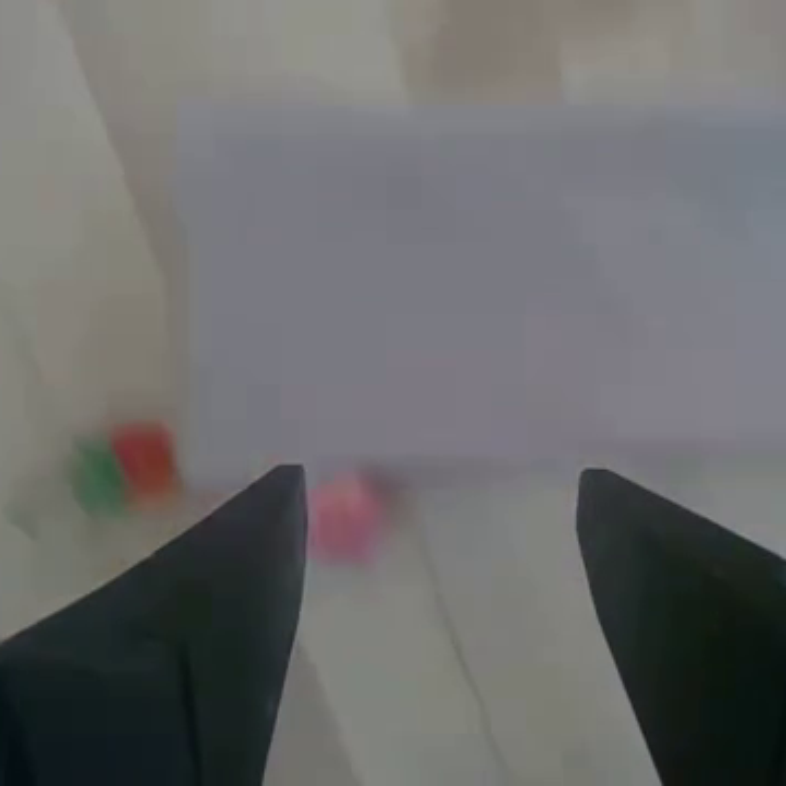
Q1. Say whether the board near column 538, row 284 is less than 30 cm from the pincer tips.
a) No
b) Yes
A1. b) Yes

